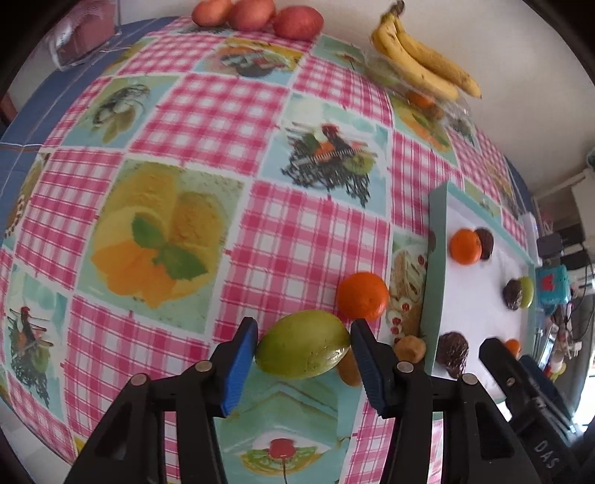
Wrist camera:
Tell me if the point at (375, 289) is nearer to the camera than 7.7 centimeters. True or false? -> False
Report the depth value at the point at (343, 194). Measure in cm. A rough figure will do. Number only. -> 18
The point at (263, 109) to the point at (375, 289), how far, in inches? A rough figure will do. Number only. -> 7
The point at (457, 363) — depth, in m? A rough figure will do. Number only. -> 0.15
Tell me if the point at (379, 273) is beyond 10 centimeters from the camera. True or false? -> True
